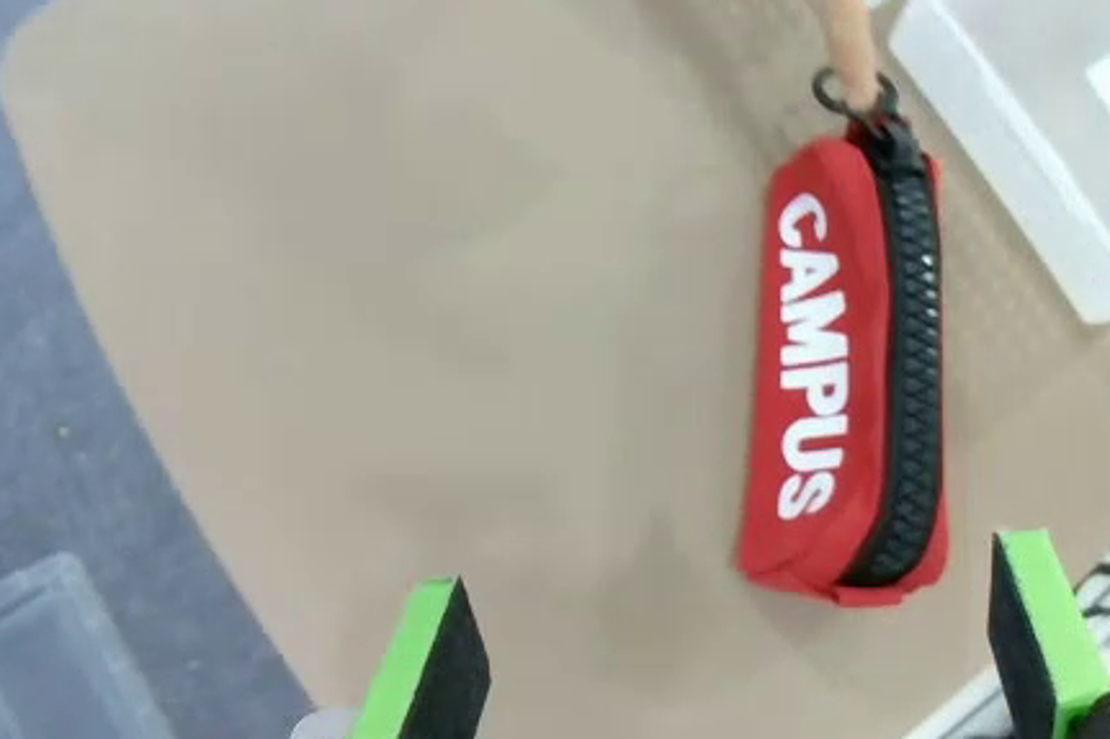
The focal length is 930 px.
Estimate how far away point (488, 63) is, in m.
0.47
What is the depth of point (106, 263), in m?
0.43
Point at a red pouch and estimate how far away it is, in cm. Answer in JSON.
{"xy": [843, 516], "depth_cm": 35.4}
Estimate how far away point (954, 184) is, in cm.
48.3
